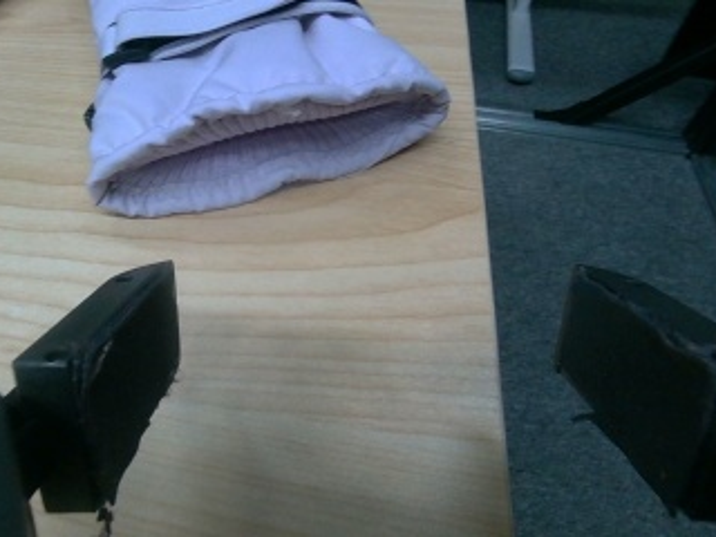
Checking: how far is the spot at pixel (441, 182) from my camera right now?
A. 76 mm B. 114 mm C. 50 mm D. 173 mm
D
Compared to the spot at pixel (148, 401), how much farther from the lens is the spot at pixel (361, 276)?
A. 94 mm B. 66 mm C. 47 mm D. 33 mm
B
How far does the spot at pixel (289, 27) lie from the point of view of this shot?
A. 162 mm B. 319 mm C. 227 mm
A
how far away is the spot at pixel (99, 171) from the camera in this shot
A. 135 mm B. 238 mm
A
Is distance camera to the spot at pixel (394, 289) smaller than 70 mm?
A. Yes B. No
B
